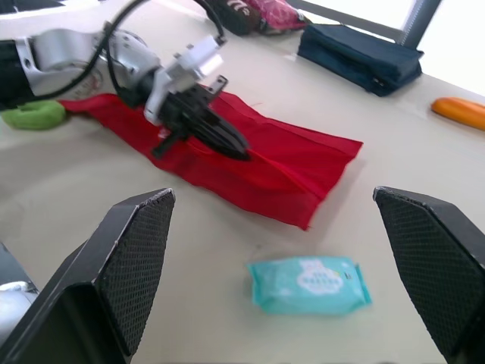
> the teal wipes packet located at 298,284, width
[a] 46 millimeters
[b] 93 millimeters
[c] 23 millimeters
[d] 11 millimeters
a
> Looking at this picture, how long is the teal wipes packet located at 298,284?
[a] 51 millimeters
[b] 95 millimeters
b
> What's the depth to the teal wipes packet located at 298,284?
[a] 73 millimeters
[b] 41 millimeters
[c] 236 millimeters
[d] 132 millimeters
c
